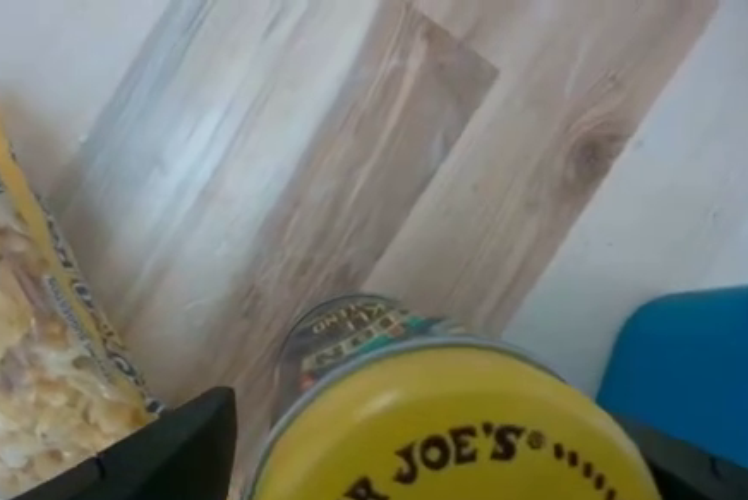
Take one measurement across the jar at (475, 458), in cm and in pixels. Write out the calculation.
Physical size ≈ 4.4 cm
Edge pixels: (261, 458), (642, 458)
Apparent size = 642 - 261 = 381 px
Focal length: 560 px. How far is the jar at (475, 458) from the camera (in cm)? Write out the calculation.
Distance = focal length * physical size / apparent size = 560 * 4.4 / 381 = 6.5 cm
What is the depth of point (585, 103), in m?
0.165
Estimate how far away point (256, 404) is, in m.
0.167
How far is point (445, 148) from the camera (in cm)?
16.3
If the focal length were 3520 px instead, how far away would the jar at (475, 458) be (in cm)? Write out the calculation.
Distance = focal length * physical size / apparent size = 3520 * 4.4 / 381 = 40.7 cm
